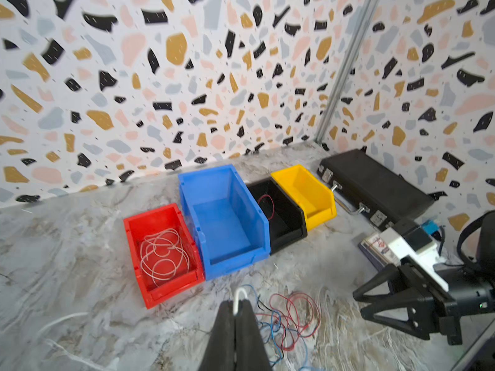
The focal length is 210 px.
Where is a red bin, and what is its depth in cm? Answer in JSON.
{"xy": [131, 245], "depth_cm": 42.2}
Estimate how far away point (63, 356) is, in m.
0.353
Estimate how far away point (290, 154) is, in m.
0.852
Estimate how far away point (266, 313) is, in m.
0.431
